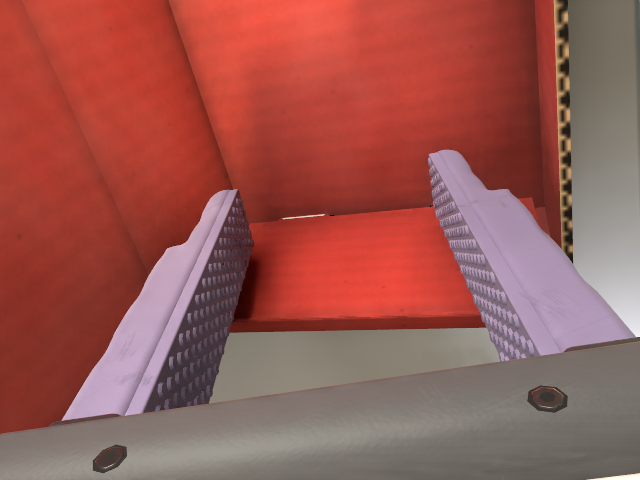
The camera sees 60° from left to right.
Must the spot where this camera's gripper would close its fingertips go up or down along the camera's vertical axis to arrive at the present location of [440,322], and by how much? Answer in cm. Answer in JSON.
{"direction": "down", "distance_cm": 4.1}

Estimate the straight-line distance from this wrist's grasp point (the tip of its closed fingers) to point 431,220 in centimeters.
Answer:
3.9

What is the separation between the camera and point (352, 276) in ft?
0.65

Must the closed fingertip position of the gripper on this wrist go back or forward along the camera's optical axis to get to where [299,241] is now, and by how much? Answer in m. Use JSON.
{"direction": "forward", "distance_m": 0.020}

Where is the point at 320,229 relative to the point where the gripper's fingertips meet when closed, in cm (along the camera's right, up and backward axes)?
(-0.6, -1.0, -2.5)

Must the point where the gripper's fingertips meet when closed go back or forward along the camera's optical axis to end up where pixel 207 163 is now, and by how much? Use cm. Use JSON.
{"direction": "forward", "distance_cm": 2.4}

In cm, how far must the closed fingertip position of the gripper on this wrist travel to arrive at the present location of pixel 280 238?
3.8

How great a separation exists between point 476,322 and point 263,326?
7.2cm

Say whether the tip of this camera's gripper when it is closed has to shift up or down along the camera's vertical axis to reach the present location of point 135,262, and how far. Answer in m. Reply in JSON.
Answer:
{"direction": "down", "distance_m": 0.023}

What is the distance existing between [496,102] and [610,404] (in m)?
0.15

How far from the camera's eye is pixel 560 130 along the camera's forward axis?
0.444 ft

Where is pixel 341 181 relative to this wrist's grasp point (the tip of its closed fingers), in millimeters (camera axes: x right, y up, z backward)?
(2, 10, -26)

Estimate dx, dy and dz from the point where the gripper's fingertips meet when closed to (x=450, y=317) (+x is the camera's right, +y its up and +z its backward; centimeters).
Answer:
(3.4, -3.9, 3.8)

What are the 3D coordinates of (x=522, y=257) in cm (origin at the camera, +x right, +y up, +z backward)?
(4.4, -0.4, -12.0)

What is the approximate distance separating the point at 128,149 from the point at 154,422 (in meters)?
0.13

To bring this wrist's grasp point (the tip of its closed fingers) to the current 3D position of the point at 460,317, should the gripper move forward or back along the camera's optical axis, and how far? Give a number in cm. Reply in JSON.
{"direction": "back", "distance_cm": 3.9}

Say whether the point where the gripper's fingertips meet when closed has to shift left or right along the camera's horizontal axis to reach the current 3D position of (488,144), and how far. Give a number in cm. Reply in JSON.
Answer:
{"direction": "right", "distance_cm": 5.8}

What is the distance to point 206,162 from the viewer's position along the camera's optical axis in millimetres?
231

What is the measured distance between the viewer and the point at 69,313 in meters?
0.17

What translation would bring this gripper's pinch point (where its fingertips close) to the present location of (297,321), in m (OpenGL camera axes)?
(-0.014, -0.043, 0.021)
